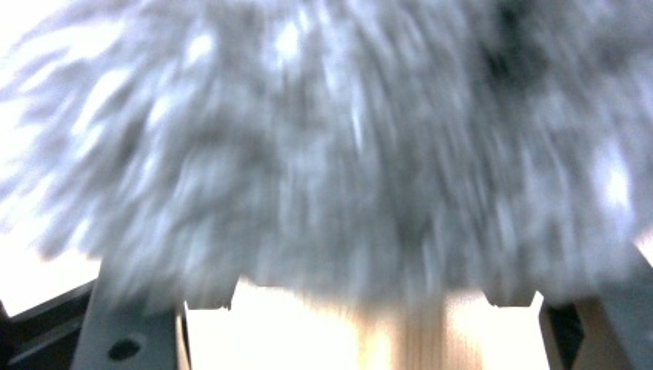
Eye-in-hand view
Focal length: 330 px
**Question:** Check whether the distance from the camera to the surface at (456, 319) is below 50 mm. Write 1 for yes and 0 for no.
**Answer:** 0

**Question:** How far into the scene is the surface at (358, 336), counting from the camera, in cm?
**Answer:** The surface at (358, 336) lies at roughly 12.0 cm from the camera.

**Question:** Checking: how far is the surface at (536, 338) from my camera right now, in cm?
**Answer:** Looking through the camera, the surface at (536, 338) is about 11.1 cm away.

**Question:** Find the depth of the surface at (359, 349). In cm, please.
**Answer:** Looking through the camera, the surface at (359, 349) is about 11.9 cm away.

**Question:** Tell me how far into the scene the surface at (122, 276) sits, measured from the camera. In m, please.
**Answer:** The surface at (122, 276) has a depth from the camera of 0.060 m.

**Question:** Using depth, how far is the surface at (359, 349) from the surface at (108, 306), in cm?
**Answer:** The segment joining the surface at (359, 349) and the surface at (108, 306) has a length of 8.9 cm.

